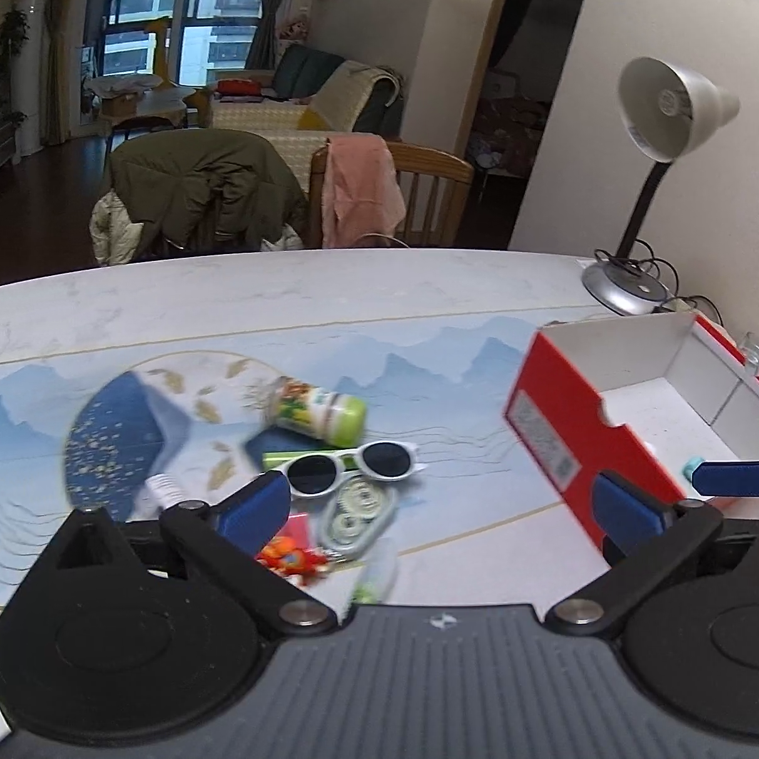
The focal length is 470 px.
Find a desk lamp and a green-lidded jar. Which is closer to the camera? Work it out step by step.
Desk lamp: pixel (671, 107), depth: about 48.7 cm
Green-lidded jar: pixel (326, 415), depth: about 37.0 cm
Compare the depths: 37.0 < 48.7
Answer: green-lidded jar
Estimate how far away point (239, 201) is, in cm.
109.7
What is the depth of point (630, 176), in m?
0.965
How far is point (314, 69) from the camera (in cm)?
264.3
